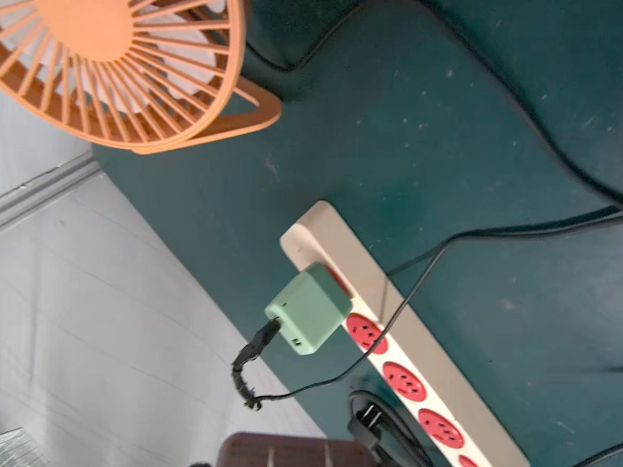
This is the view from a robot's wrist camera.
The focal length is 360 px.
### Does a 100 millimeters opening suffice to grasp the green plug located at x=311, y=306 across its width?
yep

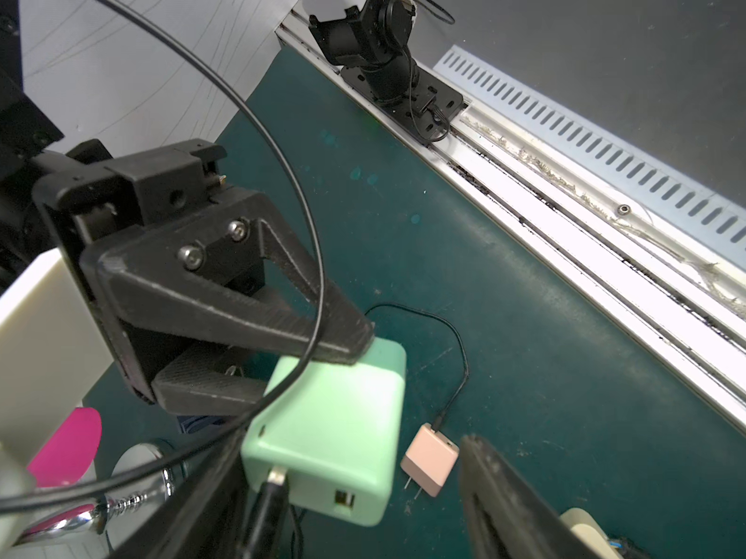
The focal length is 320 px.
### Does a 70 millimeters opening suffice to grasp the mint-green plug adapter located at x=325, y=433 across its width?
yep

